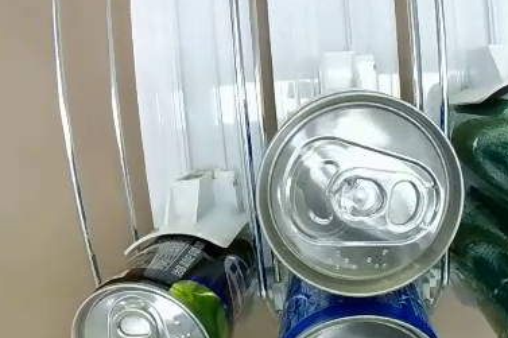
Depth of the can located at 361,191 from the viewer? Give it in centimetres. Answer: Maybe 11.7cm.
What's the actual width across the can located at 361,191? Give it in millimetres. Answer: Somewhere near 50mm.
